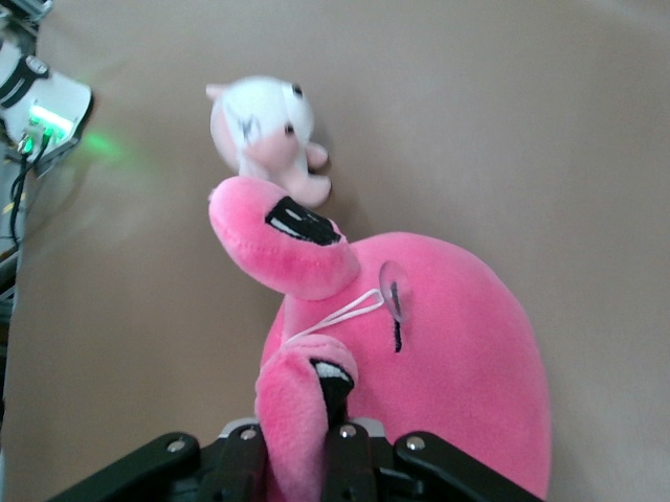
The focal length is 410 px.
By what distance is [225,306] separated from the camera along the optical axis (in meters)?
0.56

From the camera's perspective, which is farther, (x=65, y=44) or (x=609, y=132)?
(x=65, y=44)

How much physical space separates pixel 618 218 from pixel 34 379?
2.938 ft

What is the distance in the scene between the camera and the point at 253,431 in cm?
11.8

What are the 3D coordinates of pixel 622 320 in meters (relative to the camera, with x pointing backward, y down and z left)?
(-0.345, 0.058, -0.245)

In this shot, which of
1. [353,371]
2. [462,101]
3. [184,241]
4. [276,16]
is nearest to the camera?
[353,371]

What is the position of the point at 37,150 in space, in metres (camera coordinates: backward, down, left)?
(-0.879, -0.225, 0.658)

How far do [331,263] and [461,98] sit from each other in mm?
387

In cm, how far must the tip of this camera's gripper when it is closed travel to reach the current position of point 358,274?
6.6

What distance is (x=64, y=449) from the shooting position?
2.006 ft

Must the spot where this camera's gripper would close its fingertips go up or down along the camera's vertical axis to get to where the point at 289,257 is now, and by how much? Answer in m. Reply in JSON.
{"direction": "up", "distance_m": 0.058}

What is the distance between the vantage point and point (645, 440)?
31.4 centimetres

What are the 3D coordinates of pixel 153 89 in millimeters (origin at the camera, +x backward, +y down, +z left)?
(-824, -335, 378)

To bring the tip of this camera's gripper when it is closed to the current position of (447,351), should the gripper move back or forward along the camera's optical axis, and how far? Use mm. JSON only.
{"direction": "forward", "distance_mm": 20}

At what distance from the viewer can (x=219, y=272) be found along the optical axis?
0.58 m

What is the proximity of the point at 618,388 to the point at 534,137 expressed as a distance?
256 mm

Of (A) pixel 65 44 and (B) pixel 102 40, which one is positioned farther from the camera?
(A) pixel 65 44

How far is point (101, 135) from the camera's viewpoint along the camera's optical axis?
867 mm

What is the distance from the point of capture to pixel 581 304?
0.36m

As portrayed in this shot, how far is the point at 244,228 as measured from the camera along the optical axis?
167 millimetres

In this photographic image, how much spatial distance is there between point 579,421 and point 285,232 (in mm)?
316

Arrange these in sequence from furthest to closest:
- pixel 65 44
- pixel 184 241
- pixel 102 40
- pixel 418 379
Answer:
pixel 65 44
pixel 102 40
pixel 184 241
pixel 418 379

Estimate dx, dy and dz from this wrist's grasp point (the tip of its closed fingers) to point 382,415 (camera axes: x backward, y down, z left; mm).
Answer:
(-6, 9, -30)

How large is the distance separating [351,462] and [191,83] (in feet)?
2.69

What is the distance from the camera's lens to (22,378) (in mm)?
720

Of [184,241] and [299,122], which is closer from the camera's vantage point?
[299,122]

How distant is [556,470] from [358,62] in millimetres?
541
